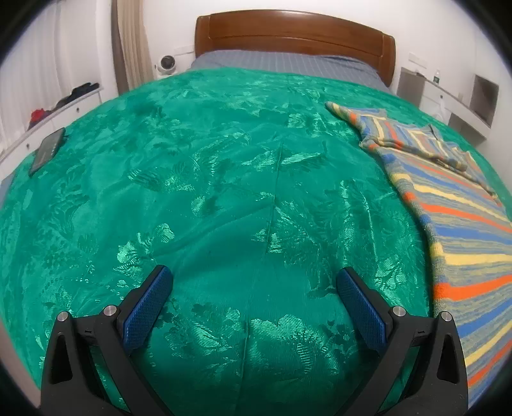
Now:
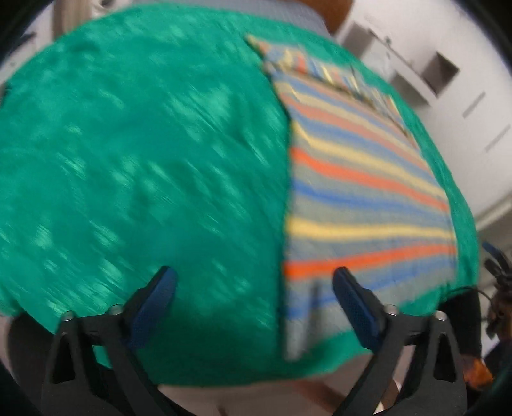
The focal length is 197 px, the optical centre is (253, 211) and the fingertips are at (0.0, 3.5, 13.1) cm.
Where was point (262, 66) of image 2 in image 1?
[363, 143]
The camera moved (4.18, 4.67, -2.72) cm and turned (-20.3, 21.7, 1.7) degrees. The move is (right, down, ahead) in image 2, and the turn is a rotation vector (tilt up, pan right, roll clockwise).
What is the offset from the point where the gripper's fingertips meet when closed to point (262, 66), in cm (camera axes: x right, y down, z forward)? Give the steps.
In image 1: (363, 143)
Lens distortion: too large to triangulate
Depth by eye ≈ 21.7 cm
Right of the camera ≈ 1.2 cm
Down from the camera ≈ -19.9 cm
From the fingertips = (right, down, depth) - fingertips = (1.2, -19.9, 21.7) - (0.0, 3.5, 13.1) = (1.2, -23.4, 8.6) cm
Between the fingers? no
